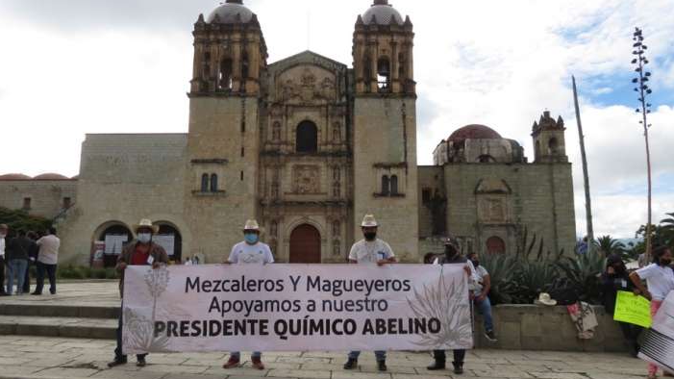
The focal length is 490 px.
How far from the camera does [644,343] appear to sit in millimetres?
5722

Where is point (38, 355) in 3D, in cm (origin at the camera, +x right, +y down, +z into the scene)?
(-373, 207, 616)

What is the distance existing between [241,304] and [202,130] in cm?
2185

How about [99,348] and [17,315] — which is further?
[17,315]

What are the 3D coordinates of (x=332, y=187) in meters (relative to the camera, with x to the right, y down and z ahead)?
(-0.26, -0.13, 27.02)

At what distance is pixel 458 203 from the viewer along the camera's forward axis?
93.6ft

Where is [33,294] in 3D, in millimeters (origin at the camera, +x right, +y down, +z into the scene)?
(-6922, 2398, 11245)

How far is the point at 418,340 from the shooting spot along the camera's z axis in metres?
5.67

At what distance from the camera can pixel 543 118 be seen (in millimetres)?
30534

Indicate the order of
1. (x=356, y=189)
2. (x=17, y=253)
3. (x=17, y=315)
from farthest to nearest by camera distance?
1. (x=356, y=189)
2. (x=17, y=253)
3. (x=17, y=315)

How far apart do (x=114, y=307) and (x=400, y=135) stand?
64.6ft

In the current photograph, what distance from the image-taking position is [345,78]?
28.2m

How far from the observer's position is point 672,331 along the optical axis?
18.3 ft

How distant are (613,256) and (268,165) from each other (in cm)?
2143

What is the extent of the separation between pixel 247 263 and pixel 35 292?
8.17 metres

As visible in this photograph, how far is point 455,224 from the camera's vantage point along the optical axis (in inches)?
1114

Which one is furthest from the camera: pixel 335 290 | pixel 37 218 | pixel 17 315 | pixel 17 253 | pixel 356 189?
pixel 37 218

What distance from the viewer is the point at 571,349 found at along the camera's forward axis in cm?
738

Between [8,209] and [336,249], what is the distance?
947 inches

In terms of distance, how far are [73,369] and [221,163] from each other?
20964 mm

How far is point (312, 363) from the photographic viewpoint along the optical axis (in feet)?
20.0

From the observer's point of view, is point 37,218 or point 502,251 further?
point 37,218

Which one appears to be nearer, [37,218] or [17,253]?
[17,253]
